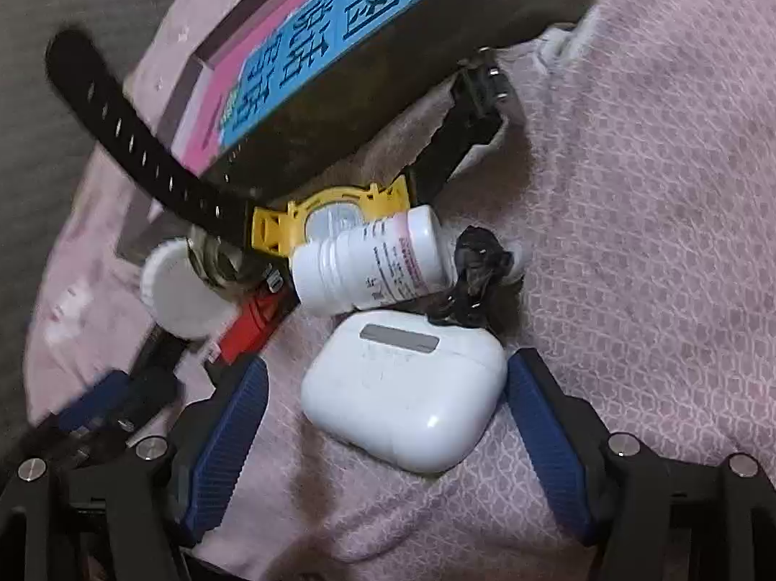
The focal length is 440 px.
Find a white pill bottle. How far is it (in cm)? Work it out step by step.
Location: (386, 261)
Opposite edges: (296, 289), (443, 244)
Span in pixels = sqrt((443 - 296)^2 + (289 - 244)^2) = 154 px
Actual span: about 4.8 cm
Distance from the camera = focal length * actual span / span in pixels = 440 * 4.8 / 154 = 13.7 cm
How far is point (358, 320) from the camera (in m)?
0.133
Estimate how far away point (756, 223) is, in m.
0.076
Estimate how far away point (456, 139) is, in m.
0.126
